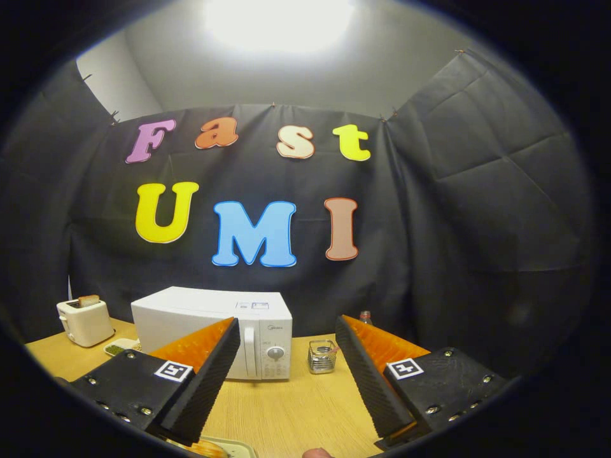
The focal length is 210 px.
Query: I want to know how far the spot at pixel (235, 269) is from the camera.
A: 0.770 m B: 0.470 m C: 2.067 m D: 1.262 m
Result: A: 0.770 m
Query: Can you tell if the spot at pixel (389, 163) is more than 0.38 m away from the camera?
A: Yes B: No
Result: A: Yes
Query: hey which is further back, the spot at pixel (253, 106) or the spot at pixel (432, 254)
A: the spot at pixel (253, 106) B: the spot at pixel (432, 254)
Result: A: the spot at pixel (253, 106)
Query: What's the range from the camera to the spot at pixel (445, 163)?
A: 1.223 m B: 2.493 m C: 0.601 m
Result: C: 0.601 m
